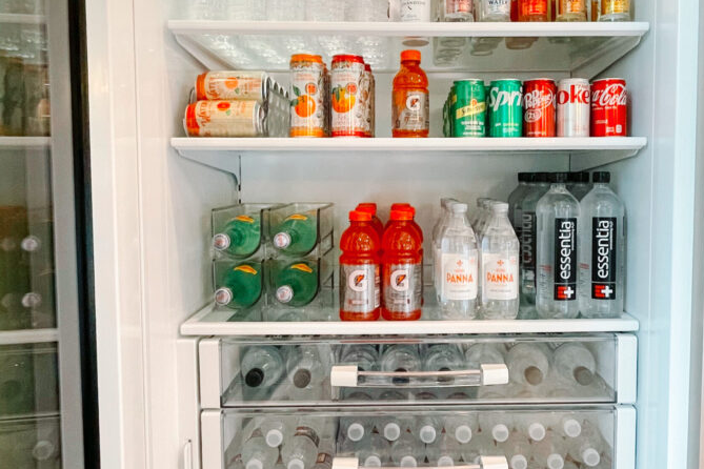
Input: Would the essentia water bottle at pixel column 602, row 251 go between two walls 4 centimeters apart?
Output: No
Input: Okay, and how long is the gatorade bottle at pixel column 402, row 266? Use a full sentence.
Output: The length of the gatorade bottle at pixel column 402, row 266 is about 20.0 centimeters.
Input: I'd like the real length of the clear acrylic drawer bin at pixel column 419, row 369, please. Use a full sentence.
Output: In the real world, the longest dimension of the clear acrylic drawer bin at pixel column 419, row 369 is about 77.0 centimeters.
Input: What's the plastic water bottle at pixel column 557, row 252's width? Use a full sentence.
Output: Width-wise, the plastic water bottle at pixel column 557, row 252 comes in at 6.9 centimeters.
Input: Does a 4 centimeters opening suffice to grasp the gatorade bottle at pixel column 402, row 266 across its width?
Output: No
Input: How long does the essentia water bottle at pixel column 602, row 251 measure from end to end? Use a full sentence.
Output: The object referred to as the essentia water bottle at pixel column 602, row 251 is roughly 25.7 centimeters long.
